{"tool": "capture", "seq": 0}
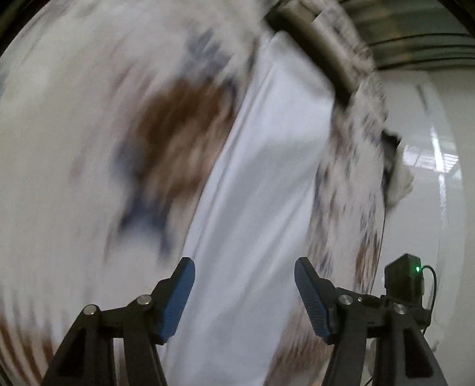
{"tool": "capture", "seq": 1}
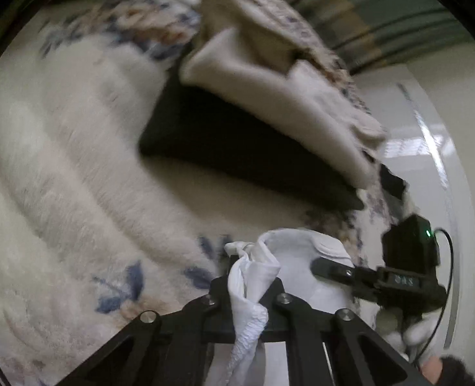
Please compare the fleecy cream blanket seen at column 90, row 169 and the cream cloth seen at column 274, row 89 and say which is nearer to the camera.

the fleecy cream blanket

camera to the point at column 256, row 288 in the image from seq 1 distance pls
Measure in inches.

3.6 inches

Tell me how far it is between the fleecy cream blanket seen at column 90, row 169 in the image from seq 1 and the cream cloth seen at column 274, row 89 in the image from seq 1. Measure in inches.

4.6 inches

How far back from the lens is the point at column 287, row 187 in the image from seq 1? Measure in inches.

7.5 inches

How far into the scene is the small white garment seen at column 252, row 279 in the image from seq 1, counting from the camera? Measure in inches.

3.7 inches

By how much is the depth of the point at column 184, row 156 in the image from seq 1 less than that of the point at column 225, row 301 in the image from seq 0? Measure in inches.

3.2 inches

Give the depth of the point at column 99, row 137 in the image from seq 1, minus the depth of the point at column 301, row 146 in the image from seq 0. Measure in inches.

-8.3 inches

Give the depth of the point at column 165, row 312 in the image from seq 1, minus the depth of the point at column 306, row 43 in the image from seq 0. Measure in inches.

-8.4 inches

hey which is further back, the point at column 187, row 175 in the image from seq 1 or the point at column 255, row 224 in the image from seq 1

the point at column 255, row 224 in the image from seq 1

